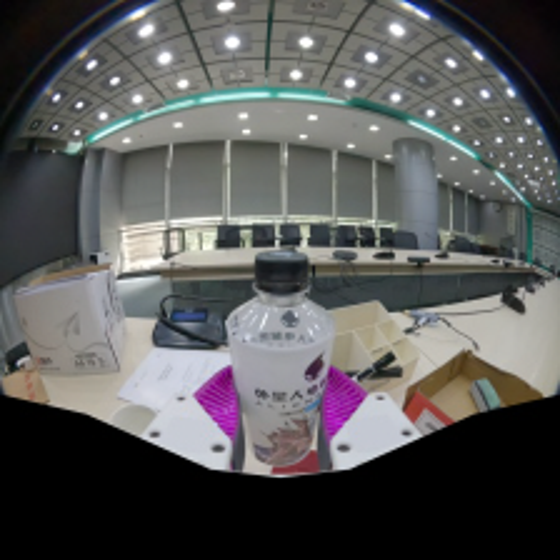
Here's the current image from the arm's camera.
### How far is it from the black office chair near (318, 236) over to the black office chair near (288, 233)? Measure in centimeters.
Approximately 75.3 cm

